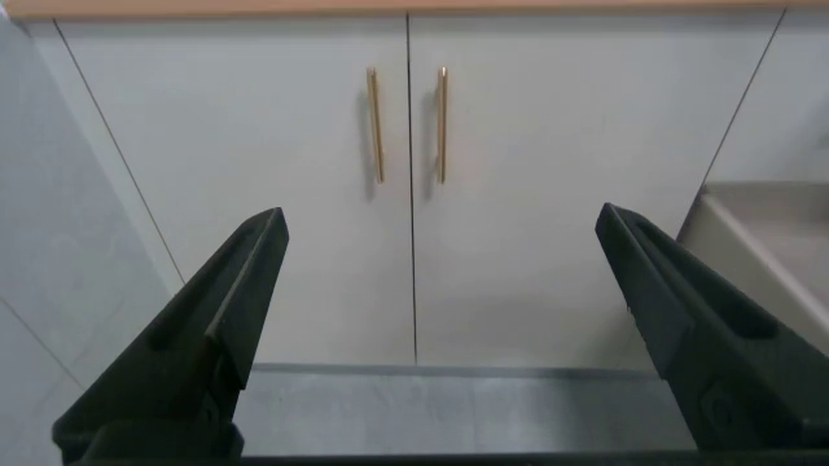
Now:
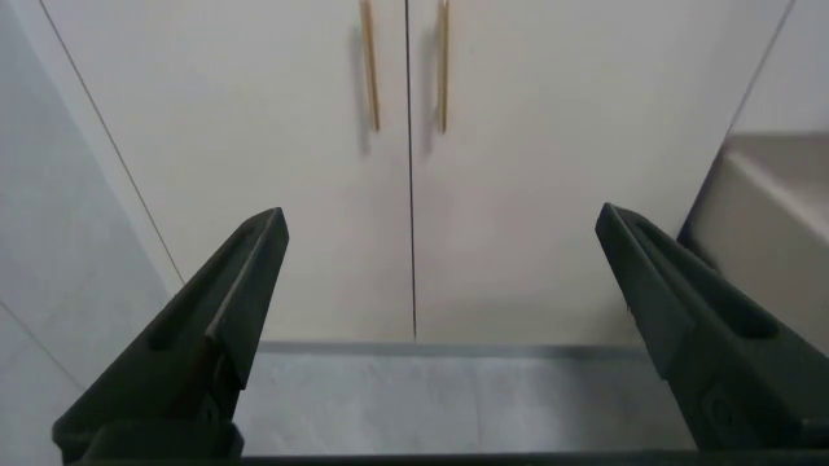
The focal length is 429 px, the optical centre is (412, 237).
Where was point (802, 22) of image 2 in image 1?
[767, 88]
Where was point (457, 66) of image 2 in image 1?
[455, 123]
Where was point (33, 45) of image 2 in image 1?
[68, 105]
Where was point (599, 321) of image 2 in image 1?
[590, 346]
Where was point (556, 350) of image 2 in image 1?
[551, 370]
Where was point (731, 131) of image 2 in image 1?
[708, 176]
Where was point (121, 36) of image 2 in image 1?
[147, 97]
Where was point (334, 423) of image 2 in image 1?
[339, 442]
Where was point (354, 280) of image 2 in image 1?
[358, 308]
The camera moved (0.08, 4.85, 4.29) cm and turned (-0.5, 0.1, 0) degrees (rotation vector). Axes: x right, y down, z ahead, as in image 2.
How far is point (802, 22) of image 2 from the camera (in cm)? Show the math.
Same point in image 1: (767, 88)
Lens distortion: small
Corrected for the turn = (767, 88) rotated by (0.5, -0.1, 0) degrees = (767, 84)
Parallax in y = 84 - 22 = 62 px
Pixels from centre = 84 - 237 = -153 px
Depth = (focal length * move down - pixels from centre * move ahead) / parallax = (429 * 4.85 - (-153) * 4.29) / 62 = (2080.65 - (-656.37)) / 62 = 2737.02 / 62 = 44.1 cm
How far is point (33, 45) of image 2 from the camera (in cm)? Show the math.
Same point in image 1: (68, 105)
Lens distortion: small
Corrected for the turn = (68, 105) rotated by (0.5, -0.1, 0) degrees = (66, 101)
Parallax in y = 101 - 45 = 56 px
Pixels from centre = 101 - 237 = -136 px
Depth = (focal length * move down - pixels from centre * move ahead) / parallax = (429 * 4.85 - (-136) * 4.29) / 56 = (2080.65 - (-583.44)) / 56 = 2664.09 / 56 = 47.6 cm
